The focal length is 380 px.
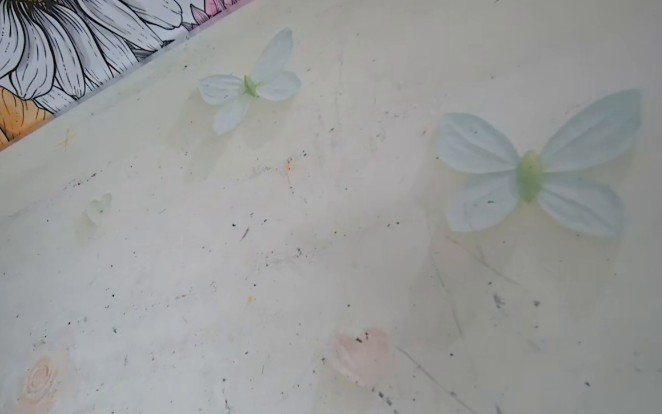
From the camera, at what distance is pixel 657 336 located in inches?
7.63

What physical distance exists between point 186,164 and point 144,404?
7.79 inches

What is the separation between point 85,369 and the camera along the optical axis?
27.7 centimetres

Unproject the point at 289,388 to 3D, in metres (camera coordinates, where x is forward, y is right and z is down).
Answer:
(0.226, -0.026, 0.106)

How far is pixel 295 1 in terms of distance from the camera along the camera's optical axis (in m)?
0.401

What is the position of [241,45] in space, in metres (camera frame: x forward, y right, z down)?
(0.400, -0.093, -0.149)

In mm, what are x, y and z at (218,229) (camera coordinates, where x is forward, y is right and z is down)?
(301, -92, 18)

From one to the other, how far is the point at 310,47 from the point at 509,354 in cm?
28.1

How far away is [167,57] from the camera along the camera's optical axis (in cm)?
43.8

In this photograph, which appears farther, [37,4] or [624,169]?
[37,4]

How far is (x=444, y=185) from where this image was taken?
0.262 metres

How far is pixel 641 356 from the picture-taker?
0.191 m

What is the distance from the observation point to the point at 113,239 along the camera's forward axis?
334mm

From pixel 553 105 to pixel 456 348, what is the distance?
15.2 cm

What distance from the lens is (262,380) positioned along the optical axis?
0.233 metres

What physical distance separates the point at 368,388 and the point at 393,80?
21.1cm

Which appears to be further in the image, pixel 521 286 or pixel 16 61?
pixel 16 61

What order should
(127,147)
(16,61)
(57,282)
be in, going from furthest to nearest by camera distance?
(16,61), (127,147), (57,282)

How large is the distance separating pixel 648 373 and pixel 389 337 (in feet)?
0.374

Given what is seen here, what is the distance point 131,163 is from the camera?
1.234 feet

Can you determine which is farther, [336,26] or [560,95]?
[336,26]

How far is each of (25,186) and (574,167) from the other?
538 mm

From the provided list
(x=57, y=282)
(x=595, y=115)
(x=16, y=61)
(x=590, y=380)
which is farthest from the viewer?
(x=16, y=61)
